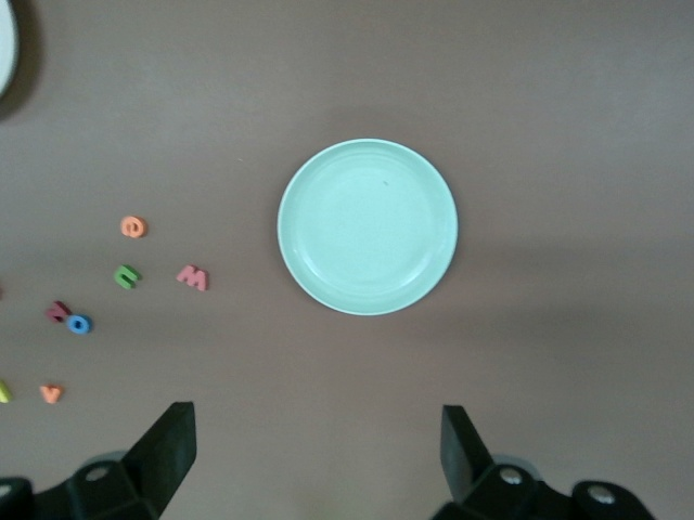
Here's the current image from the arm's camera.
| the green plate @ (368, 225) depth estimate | 48.5 cm |
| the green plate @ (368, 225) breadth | 20.0 cm |
